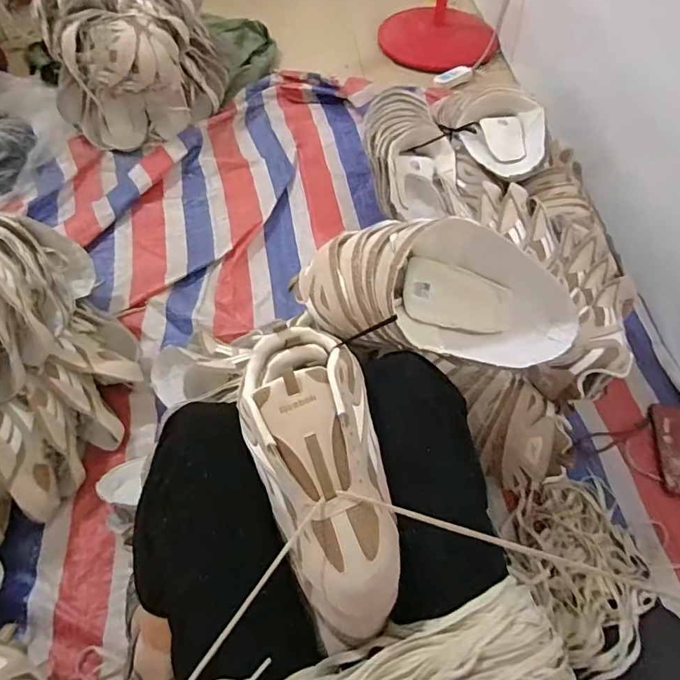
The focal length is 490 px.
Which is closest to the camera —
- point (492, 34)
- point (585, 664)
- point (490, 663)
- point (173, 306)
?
point (490, 663)

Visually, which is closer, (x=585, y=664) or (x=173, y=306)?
(x=585, y=664)

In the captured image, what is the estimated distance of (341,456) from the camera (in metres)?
0.441

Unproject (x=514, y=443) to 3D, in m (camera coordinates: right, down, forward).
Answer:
(0.246, 0.144, 0.707)

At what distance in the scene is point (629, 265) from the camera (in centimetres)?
115.6

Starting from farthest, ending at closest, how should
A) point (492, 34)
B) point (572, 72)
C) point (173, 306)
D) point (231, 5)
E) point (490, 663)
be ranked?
point (231, 5), point (492, 34), point (572, 72), point (173, 306), point (490, 663)

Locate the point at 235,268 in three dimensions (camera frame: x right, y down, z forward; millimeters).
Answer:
(-232, -160, 1060)

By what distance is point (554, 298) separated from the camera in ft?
1.902

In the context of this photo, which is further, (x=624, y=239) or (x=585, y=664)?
(x=624, y=239)

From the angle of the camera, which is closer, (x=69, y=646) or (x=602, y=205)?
(x=69, y=646)

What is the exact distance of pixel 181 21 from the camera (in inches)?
44.82

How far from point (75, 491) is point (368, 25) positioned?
1573mm

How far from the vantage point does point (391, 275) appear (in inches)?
19.96

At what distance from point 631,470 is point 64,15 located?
1452 millimetres

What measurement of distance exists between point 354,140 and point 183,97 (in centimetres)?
46.5

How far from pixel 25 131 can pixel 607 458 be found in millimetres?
1510

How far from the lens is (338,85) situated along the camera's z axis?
1.313 meters

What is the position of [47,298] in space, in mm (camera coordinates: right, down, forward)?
(-485, -69, 791)

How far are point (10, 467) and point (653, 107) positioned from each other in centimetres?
126.5

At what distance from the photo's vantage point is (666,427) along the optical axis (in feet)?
2.853

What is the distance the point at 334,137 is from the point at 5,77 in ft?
3.107

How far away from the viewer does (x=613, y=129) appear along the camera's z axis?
1030mm

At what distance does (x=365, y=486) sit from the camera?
448 millimetres
